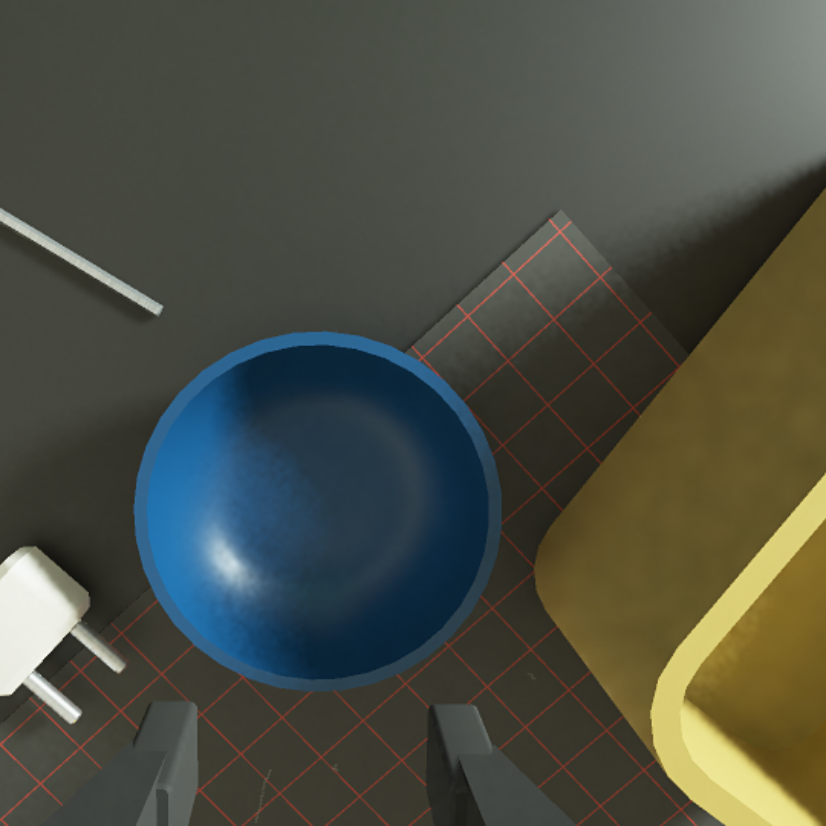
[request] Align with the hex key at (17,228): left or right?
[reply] Left.
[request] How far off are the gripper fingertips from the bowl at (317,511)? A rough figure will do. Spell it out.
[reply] One hundred one millimetres.
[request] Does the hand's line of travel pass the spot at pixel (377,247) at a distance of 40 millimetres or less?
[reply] No.
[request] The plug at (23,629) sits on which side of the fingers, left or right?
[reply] Left.
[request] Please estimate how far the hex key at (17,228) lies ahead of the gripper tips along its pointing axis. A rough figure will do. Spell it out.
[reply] One hundred three millimetres.
